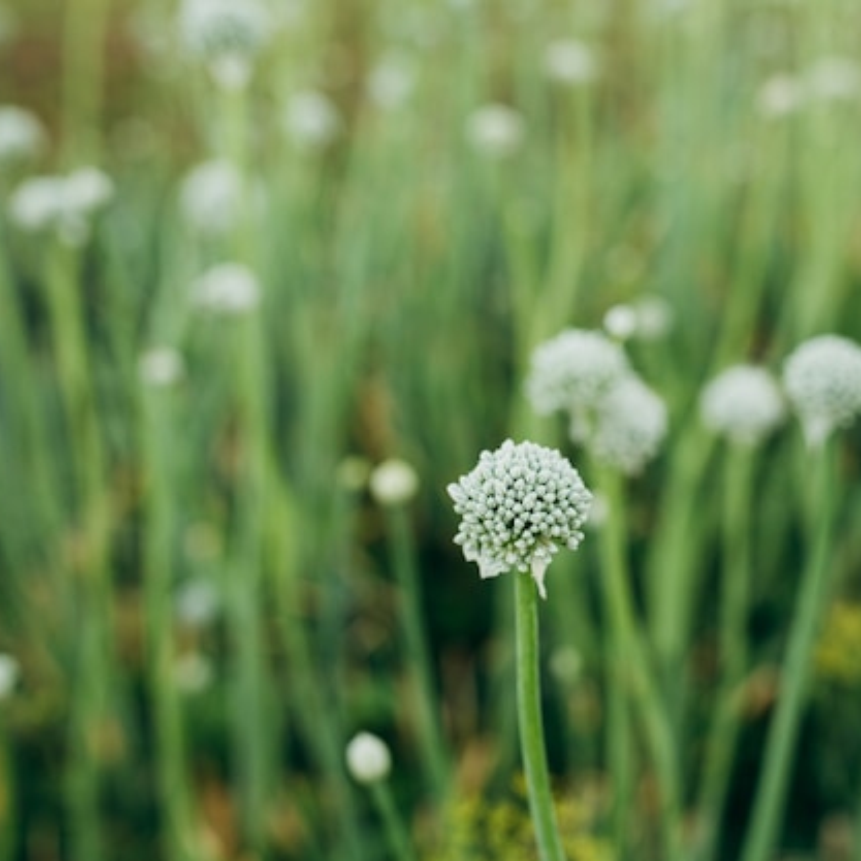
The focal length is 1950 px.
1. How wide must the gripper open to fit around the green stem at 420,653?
1.0 cm
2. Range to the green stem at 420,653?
96.8 cm
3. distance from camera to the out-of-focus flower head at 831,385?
90.8 cm
